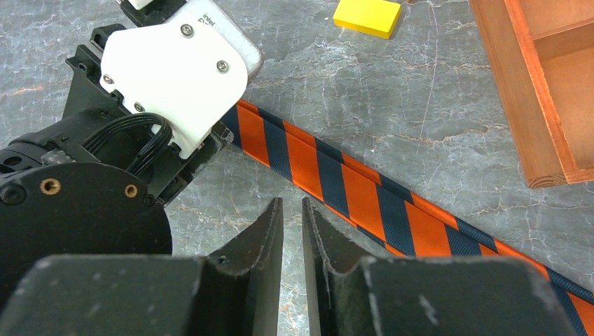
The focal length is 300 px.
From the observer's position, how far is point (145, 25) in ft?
0.42

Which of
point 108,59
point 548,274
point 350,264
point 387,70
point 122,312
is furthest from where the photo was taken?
point 387,70

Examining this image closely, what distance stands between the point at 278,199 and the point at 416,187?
0.440 ft

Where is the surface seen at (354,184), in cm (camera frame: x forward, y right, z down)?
(23.5, 4.6, 1.2)

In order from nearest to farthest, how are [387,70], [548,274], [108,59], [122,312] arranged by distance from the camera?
[122,312] < [108,59] < [548,274] < [387,70]

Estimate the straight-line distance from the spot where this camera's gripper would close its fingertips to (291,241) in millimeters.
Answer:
115

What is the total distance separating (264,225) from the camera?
0.10m

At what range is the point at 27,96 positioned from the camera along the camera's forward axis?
0.39 m

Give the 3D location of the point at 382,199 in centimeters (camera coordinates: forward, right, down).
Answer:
(22.8, 6.5, 2.3)

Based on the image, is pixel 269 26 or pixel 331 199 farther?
pixel 269 26

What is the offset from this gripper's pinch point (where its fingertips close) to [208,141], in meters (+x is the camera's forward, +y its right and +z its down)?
(0.032, -0.051, -0.033)

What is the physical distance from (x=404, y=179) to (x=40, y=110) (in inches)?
17.12

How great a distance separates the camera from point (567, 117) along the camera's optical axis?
0.20 meters

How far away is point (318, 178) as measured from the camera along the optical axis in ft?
0.80

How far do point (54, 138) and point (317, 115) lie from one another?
0.599 ft

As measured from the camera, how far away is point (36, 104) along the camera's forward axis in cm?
37.9

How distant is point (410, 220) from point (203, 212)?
0.18m

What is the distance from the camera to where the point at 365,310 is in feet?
0.12

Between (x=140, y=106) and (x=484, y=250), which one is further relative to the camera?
(x=484, y=250)

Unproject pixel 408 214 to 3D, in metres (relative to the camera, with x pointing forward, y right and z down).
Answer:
(0.221, 0.083, 0.033)

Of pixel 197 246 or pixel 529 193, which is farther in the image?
pixel 197 246

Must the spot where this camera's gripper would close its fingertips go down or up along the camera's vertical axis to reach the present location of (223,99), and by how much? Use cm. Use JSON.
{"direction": "up", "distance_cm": 4.9}

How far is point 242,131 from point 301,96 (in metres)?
0.06

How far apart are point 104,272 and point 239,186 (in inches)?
9.69

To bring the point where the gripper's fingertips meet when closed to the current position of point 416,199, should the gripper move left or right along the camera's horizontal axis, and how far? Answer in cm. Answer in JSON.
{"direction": "right", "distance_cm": 9.2}

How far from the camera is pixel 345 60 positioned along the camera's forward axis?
0.26 meters

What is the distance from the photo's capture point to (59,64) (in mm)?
375
